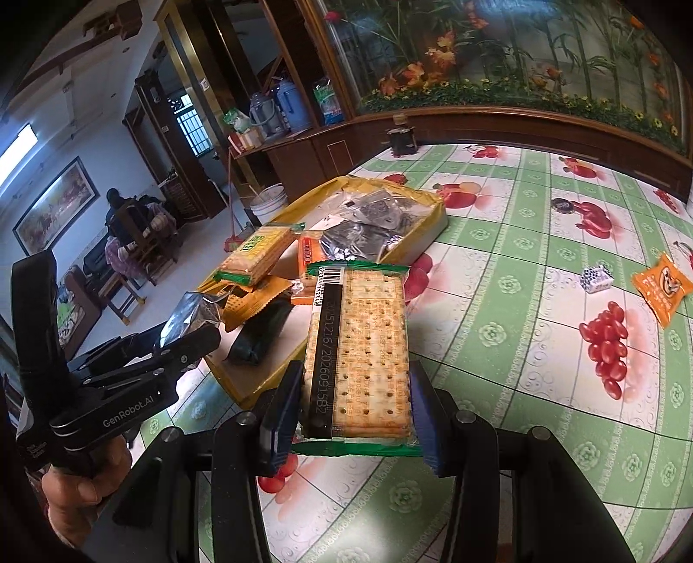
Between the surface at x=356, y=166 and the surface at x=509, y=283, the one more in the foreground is the surface at x=509, y=283.
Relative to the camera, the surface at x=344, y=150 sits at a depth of 1.311 m.
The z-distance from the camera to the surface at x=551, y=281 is 0.197 m.
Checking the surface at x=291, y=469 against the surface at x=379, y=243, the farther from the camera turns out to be the surface at x=379, y=243.
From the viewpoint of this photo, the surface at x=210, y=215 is 3.201 m away.
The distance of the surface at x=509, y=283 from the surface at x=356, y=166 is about 1.386 m.
